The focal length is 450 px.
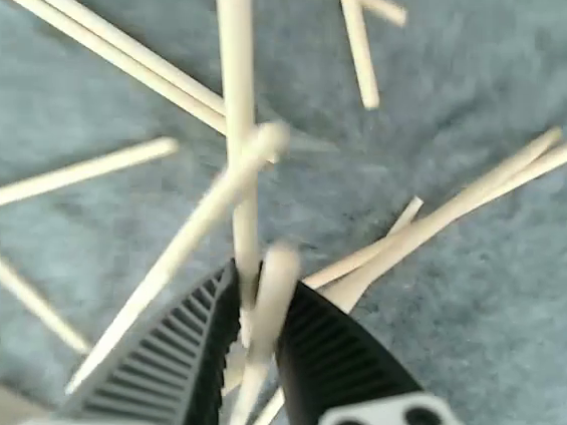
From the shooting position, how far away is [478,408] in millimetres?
205

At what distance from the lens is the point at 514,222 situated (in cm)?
18.2

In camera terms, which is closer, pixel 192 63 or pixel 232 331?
pixel 232 331

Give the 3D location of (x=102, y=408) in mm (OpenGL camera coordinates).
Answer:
(-32, -35, -81)

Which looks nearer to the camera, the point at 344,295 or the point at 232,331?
the point at 232,331

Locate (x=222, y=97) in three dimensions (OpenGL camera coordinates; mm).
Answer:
(-24, 45, -177)

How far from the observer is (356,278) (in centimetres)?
19.2

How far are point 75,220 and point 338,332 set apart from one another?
14.0 cm

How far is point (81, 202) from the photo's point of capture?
0.634ft

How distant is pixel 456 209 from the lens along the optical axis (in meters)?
0.181

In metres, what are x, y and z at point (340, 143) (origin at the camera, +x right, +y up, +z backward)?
(0.023, 0.027, -0.179)

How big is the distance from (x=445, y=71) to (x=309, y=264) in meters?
0.092

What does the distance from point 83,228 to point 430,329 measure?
0.513 feet

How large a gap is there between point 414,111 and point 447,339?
0.100m

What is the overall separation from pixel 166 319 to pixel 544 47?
0.158m

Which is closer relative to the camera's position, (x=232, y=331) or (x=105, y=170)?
(x=232, y=331)

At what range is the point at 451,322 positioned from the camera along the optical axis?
0.195m

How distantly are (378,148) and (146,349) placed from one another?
0.393ft

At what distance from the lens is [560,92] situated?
16.7 cm

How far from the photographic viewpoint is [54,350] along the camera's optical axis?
0.214 metres

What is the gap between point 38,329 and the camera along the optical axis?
0.694ft
